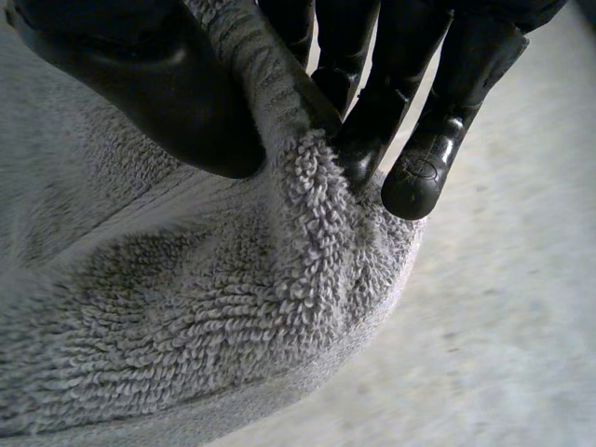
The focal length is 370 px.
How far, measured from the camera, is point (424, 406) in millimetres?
519

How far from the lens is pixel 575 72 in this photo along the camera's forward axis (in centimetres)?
68.4

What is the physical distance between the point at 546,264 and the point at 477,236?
0.116 m

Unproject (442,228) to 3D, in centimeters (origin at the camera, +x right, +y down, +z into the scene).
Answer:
(24.3, 1.3, 60.1)

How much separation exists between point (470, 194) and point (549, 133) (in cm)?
19.7

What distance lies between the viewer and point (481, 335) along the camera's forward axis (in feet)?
1.808

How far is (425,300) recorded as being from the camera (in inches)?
22.29

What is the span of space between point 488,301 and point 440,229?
0.132 meters

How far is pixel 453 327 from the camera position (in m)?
0.554

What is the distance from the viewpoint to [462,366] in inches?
21.15

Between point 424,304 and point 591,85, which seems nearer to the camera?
point 424,304

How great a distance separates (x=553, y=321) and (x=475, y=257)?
5.78 inches

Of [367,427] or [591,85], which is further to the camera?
[591,85]

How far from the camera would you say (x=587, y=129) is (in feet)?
2.143

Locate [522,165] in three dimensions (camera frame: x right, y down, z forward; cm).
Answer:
(39.9, -9.6, 63.6)

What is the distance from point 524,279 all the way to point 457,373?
18.7 cm

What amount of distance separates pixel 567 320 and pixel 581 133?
338mm

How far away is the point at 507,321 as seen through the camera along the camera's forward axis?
0.558 m

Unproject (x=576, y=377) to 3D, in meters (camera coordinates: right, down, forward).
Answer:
(0.413, 0.230, 0.533)

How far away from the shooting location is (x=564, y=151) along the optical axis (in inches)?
25.30

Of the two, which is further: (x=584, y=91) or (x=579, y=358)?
(x=584, y=91)
